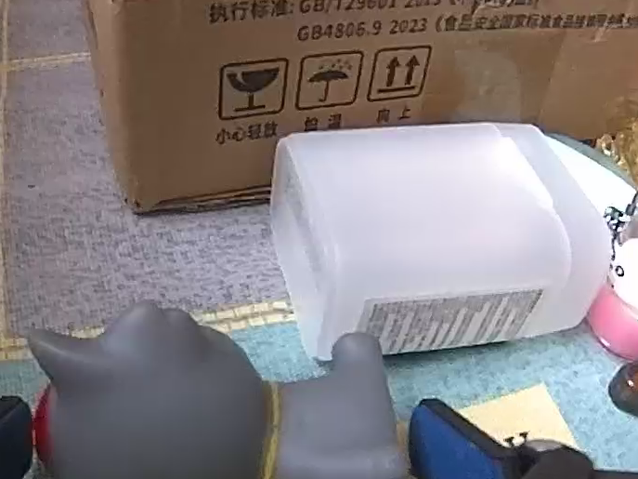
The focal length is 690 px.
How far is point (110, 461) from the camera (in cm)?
11.8
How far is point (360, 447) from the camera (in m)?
0.119
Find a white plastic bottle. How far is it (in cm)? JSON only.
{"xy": [462, 233], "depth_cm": 16.3}
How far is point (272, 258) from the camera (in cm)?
21.1
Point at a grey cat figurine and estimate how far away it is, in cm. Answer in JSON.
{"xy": [162, 434], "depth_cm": 11.7}
